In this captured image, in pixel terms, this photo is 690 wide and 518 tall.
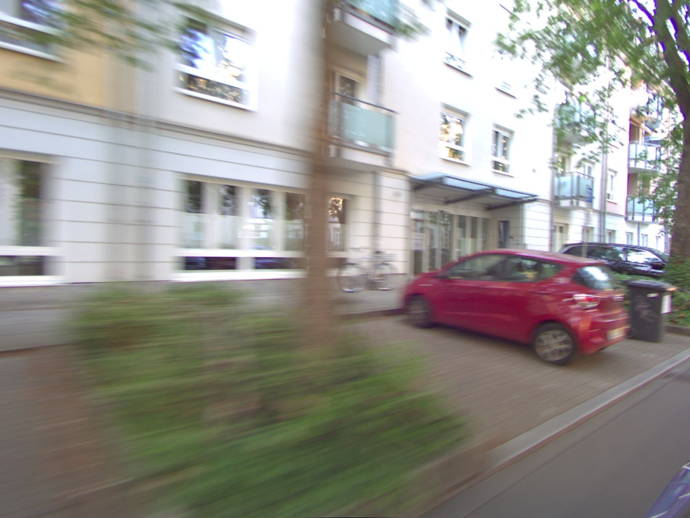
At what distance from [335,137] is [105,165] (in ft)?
19.5

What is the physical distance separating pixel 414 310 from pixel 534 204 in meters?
11.2

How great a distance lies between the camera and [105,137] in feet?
24.0

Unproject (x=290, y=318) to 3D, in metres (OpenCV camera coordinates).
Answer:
(-0.89, 0.93, 7.03)

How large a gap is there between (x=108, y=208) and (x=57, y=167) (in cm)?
95

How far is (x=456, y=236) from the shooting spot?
1574 cm

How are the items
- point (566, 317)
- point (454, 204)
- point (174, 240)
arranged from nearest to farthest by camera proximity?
point (566, 317) → point (174, 240) → point (454, 204)

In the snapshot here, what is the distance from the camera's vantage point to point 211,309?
193 inches

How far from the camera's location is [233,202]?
15.1 m

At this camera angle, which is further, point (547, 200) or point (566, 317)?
point (547, 200)

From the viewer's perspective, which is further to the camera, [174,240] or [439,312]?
[174,240]

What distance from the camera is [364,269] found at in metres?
11.0

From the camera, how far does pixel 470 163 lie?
547 inches

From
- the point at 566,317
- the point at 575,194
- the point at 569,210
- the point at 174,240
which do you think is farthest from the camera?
the point at 569,210

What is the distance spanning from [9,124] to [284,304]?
16.6ft

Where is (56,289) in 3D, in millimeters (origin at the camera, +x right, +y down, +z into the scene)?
(-4607, 466, 6945)

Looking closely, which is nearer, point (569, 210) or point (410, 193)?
point (410, 193)

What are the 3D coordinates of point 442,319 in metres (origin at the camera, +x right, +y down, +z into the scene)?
(1.64, 0.98, 7.18)

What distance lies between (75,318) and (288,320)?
3168 millimetres

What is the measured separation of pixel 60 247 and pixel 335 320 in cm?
462

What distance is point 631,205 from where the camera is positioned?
915 inches

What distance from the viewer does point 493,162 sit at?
1472 cm

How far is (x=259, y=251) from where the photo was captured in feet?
30.8
